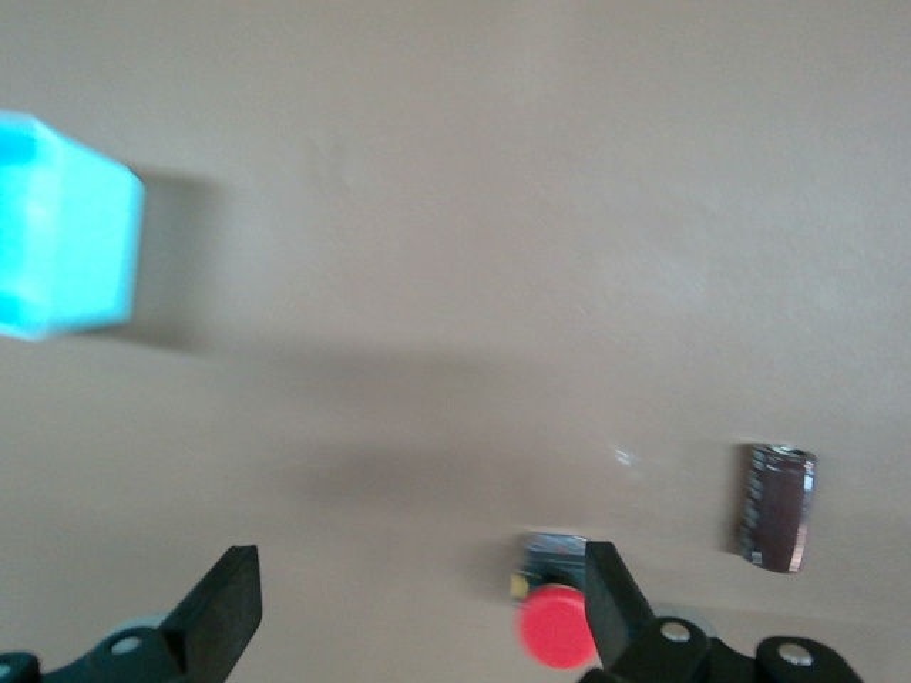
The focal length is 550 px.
[request] How far past the fingertips, in the pointing direction, is the blue bin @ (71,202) in centimetres? Tell me briefly.
[reply] Still 14.5 cm.
[request] How far left/right must the TCP travel to sit in line with the blue bin in centimetres? Tell me briefly.
[reply] About 20.2 cm left.
[request] Is the gap between the fingertips and the red button smaller than 5 cm? Reply YES or NO.
[reply] NO.
[request] What's the tool-frame vertical offset between the gripper's line and the blue bin in centimetres? Tell me briefly.
[reply] Just 12.9 cm up.
